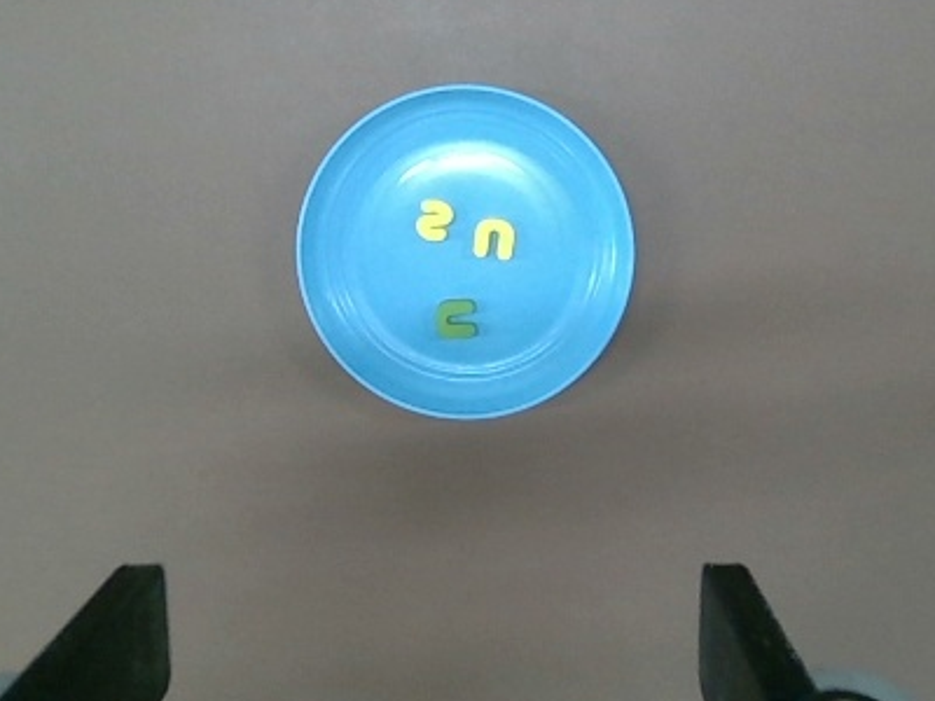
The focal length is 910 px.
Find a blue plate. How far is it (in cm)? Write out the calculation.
Location: (468, 248)
Endpoints: (298, 252), (632, 252)
Size in pixels = 632 − 298 = 334 px
Actual size ≈ 19.6 cm
Distance = focal length × actual size / size in pixels = 910 × 19.6 / 334 = 53.4 cm
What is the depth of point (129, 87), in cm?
54.7
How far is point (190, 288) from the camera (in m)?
0.56
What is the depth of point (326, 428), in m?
0.57
